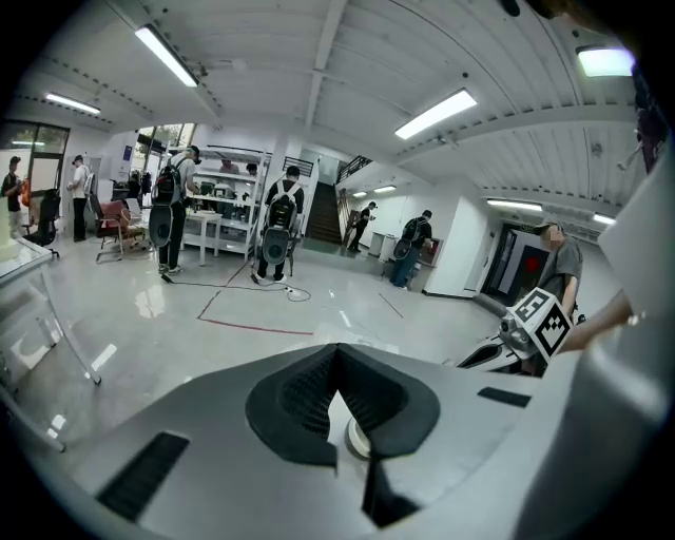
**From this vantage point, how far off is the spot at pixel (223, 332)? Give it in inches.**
around 43.7 inches

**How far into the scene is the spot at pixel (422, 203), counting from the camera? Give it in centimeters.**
around 371.0 centimeters

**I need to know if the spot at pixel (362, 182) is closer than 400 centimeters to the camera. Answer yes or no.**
no

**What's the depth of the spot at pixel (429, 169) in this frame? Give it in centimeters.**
around 304.1 centimeters

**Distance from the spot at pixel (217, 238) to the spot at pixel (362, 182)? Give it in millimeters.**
around 4649 millimeters

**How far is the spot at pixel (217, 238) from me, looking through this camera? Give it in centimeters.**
around 235.9 centimeters

